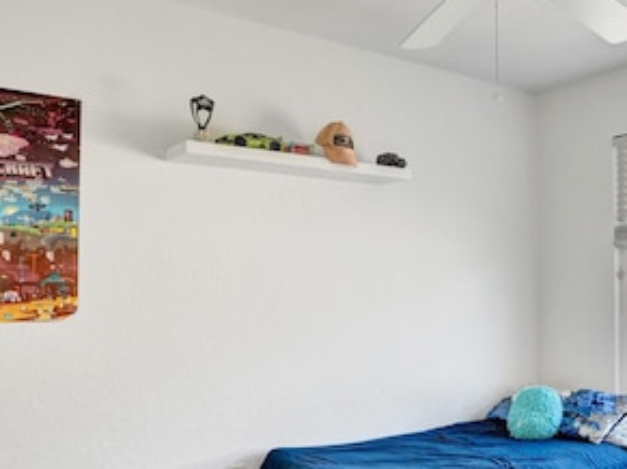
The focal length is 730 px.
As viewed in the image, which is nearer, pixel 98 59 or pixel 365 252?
pixel 98 59

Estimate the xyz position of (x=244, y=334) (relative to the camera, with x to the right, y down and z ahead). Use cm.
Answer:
(-31, 47, 346)

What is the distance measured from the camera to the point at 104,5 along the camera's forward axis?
10.7 feet

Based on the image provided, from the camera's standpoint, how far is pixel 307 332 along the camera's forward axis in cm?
363

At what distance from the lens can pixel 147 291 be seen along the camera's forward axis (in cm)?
324

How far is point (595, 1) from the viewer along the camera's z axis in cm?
229

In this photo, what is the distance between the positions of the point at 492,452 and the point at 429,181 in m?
1.56

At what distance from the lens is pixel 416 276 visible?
402 cm

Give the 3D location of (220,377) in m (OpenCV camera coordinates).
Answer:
(-0.41, 0.66, 3.38)

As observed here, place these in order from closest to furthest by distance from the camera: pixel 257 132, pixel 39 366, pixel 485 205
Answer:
pixel 39 366 < pixel 257 132 < pixel 485 205

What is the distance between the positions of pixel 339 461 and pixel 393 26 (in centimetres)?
205

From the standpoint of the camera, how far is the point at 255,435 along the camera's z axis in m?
3.44

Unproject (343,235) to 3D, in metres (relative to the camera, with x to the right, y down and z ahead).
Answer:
(0.17, 0.01, 3.79)

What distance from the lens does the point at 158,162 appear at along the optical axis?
3309 mm

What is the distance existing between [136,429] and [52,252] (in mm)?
808

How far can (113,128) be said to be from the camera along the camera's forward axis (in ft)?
10.6

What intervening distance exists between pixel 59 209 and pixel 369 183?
1527 mm

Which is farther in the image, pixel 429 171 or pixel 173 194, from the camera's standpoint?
pixel 429 171

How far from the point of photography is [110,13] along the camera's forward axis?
3261mm

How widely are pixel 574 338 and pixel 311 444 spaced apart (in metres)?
1.77

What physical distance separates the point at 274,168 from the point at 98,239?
33.9 inches

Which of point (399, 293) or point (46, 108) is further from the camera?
point (399, 293)

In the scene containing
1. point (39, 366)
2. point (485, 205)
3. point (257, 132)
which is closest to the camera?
point (39, 366)
